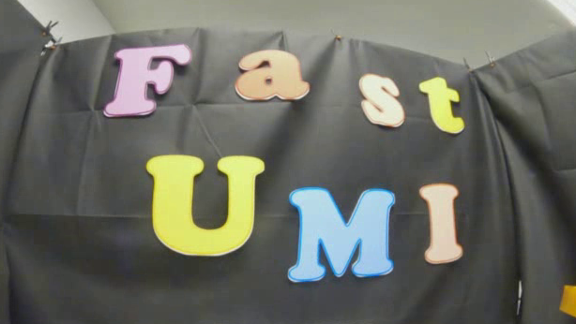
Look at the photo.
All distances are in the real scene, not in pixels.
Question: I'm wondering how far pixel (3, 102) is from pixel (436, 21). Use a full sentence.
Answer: Measured point to point, pixel (436, 21) and pixel (3, 102) are 260.2 centimeters apart.

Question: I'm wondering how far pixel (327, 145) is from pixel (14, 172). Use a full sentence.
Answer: Measured point to point, pixel (14, 172) and pixel (327, 145) are 104.0 centimeters apart.

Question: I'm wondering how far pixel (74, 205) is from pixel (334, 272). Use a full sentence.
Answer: Measured point to point, pixel (334, 272) and pixel (74, 205) are 81.3 centimeters apart.

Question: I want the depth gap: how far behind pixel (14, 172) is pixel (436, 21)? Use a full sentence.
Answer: Taking pixel (14, 172) as the reference, pixel (436, 21) is farther away by 118.9 centimeters.

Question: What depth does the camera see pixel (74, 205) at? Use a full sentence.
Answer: Judging by eye, pixel (74, 205) is 70.3 centimeters from the camera.

